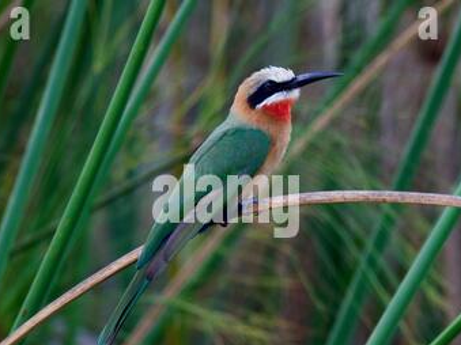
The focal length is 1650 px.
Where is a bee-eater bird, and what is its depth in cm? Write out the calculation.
Pixel: (220, 159)
Opposite edges: (98, 344), (310, 72)
Apparent span = √((310 - 98)² + (344 - 72)²) = 345 px
Physical span ≈ 20.8 cm
Depth = focal length × physical span / apparent span = 1650 × 20.8 / 345 = 99.5 cm
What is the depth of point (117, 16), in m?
1.23
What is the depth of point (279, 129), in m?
1.02
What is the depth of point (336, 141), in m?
1.23
